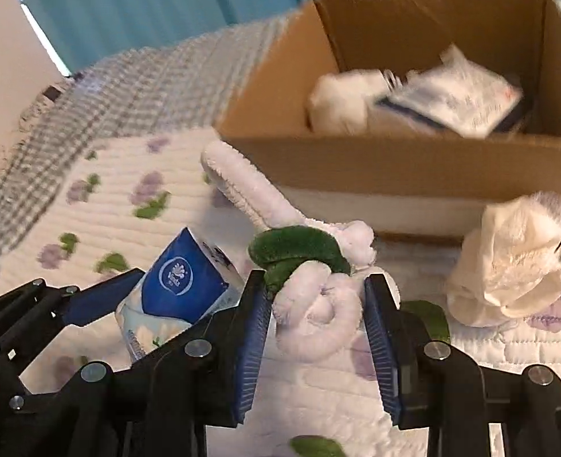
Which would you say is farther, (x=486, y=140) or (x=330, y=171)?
(x=330, y=171)

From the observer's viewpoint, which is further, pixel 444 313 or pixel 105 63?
pixel 105 63

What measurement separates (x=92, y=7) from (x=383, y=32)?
1.023m

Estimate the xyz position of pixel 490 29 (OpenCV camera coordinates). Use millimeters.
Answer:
(176, -166, 226)

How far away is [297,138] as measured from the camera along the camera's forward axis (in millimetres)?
177

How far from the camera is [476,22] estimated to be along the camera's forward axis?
0.743ft

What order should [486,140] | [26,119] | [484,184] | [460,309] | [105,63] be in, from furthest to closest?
[105,63] > [26,119] > [460,309] > [484,184] > [486,140]

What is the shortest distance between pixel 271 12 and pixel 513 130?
6.014 feet

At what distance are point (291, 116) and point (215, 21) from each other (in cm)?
135.1

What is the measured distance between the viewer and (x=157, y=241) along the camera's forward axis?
33.5 centimetres

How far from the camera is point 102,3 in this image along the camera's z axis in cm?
85.8

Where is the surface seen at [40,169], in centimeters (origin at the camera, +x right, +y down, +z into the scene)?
(-41.4, -8.6, 49.7)

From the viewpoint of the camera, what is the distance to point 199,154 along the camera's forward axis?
14.71 inches

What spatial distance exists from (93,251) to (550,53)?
486 millimetres

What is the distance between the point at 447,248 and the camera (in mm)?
225

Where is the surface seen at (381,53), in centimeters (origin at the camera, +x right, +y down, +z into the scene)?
(9.4, -16.4, 29.4)

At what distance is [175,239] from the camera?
181 millimetres

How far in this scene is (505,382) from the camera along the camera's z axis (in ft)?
0.211

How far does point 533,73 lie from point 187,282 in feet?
1.069

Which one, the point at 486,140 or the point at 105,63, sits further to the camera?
the point at 105,63

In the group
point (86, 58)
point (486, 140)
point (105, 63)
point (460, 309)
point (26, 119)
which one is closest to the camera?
point (486, 140)

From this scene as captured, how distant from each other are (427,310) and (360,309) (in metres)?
0.129

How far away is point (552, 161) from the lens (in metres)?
0.122
